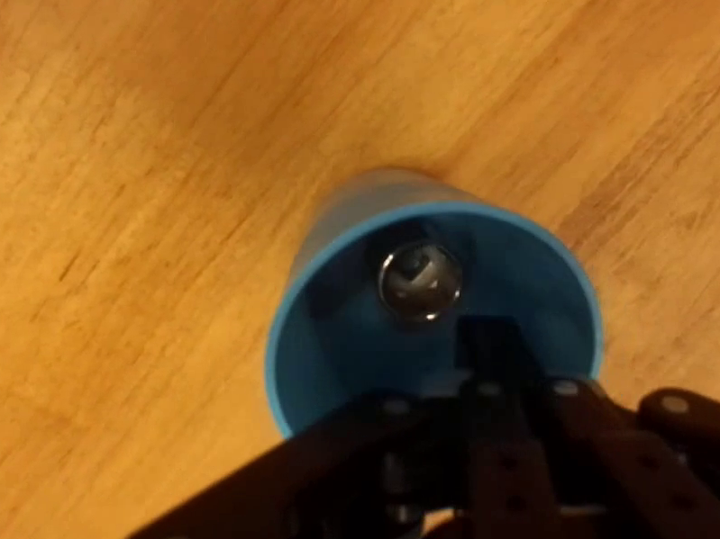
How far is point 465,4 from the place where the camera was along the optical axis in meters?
0.20

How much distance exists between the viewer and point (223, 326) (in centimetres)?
22.8

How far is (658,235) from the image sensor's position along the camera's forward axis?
23.2cm

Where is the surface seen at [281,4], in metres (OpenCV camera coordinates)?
(-0.022, -0.076, 0.192)

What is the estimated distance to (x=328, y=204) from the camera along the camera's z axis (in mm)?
195

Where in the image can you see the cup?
(538,282)

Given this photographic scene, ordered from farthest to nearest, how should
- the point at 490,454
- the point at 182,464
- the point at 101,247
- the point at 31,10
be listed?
the point at 182,464 → the point at 101,247 → the point at 31,10 → the point at 490,454

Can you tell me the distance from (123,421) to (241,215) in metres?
0.09

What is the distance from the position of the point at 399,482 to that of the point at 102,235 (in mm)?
138

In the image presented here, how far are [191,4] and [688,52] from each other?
15.3cm

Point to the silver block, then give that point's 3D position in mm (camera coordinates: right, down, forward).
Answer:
[421, 282], at (20, 4, 213)

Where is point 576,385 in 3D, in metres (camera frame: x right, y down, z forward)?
(0.042, 0.023, 0.127)

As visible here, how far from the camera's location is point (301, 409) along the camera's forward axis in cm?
15.1

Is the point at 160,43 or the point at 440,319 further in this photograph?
the point at 440,319

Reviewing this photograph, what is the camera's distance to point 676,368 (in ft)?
0.83

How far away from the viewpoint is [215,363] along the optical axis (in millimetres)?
233

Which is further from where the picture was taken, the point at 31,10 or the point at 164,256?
the point at 164,256

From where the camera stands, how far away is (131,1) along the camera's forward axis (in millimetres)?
188

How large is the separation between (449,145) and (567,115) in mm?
39
